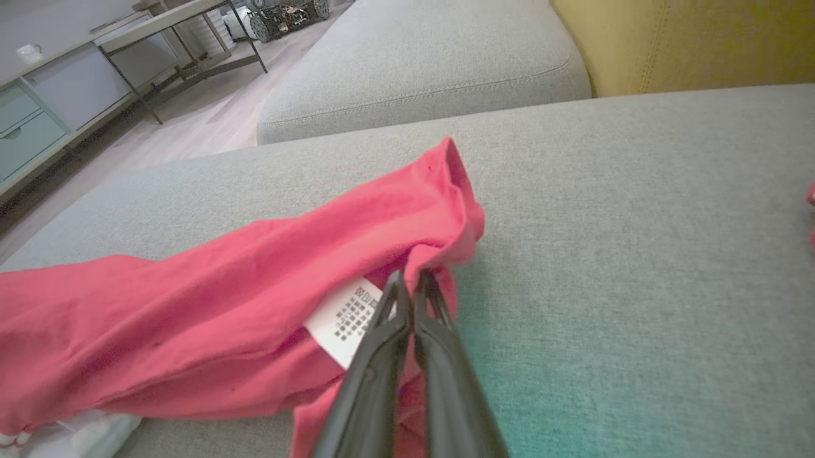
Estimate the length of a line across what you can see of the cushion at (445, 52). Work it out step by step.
True size ≈ 49.8 cm
Endpoints: (286, 75), (568, 35)
Size in the image = √((568 − 286)² + (75 − 35)²) = 285 px
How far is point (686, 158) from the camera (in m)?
0.191
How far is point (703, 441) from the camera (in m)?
0.105
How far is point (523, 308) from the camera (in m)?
0.150
